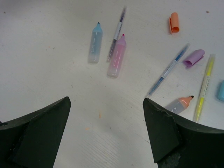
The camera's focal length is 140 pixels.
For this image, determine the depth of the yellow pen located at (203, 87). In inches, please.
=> 10.8 in
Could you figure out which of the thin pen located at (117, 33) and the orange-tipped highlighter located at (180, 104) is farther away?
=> the thin pen
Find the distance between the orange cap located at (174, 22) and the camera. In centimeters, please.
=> 29.9 cm
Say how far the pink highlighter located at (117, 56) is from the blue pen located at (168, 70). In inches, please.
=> 4.4 in
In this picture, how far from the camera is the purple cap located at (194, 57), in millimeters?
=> 274 mm
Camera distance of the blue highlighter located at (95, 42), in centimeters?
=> 31.4 cm
